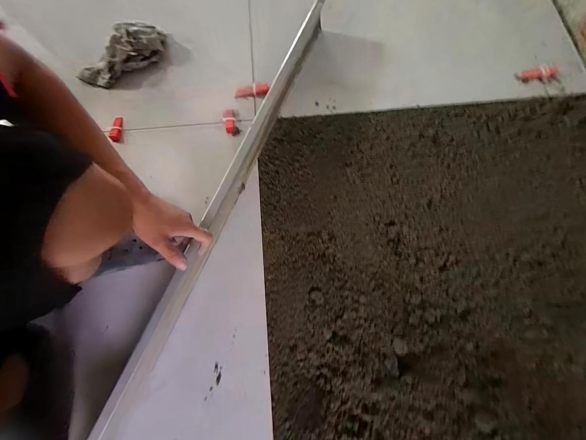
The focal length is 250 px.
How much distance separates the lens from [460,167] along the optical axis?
0.588 metres

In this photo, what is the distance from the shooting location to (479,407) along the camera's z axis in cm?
43.8

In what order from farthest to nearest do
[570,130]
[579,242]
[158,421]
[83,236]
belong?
[570,130]
[579,242]
[158,421]
[83,236]

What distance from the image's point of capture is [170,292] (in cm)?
44.1

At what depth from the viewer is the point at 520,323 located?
48.2cm

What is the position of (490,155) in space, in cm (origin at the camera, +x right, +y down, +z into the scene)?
(46.7, -15.2, 59.6)

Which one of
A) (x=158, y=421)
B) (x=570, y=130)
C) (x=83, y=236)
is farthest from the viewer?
(x=570, y=130)

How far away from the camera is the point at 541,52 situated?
2.092ft

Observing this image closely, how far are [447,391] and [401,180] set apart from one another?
0.418 m

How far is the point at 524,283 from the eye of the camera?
507mm

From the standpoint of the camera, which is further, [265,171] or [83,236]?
[265,171]

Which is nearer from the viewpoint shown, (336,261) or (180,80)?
(336,261)

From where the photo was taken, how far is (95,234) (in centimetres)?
18.8

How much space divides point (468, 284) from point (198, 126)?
2.322 feet

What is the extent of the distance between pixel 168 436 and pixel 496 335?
63.5 centimetres

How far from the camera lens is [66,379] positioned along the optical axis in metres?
0.469

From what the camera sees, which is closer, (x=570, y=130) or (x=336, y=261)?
(x=336, y=261)

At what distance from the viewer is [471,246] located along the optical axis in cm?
53.9

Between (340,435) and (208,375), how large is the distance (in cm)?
26.8

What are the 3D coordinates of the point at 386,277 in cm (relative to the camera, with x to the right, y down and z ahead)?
(19.6, 12.0, 52.9)

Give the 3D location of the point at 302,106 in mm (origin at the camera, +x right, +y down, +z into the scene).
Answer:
(23, -286, 635)

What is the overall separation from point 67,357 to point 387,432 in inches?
24.16

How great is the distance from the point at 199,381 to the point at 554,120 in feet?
3.253
